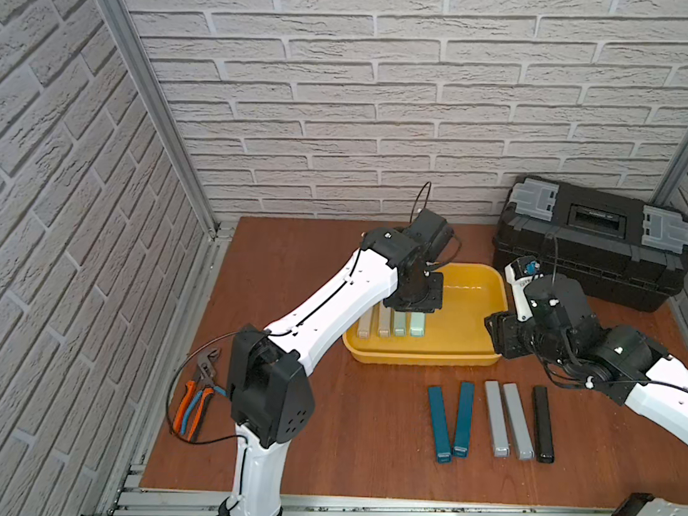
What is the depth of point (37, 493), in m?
0.685
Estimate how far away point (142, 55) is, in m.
0.896
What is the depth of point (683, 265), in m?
0.940
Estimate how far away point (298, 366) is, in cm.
48.4
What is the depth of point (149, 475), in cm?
83.4
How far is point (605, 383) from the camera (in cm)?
51.1
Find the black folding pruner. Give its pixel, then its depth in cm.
(541, 394), 90.1 cm
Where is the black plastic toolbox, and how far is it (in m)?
(631, 252), 0.957 m
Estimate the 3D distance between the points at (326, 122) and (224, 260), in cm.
45.0
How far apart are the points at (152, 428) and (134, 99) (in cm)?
66.5
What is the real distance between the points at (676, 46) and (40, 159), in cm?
113.7
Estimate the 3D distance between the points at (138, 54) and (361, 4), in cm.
44.9
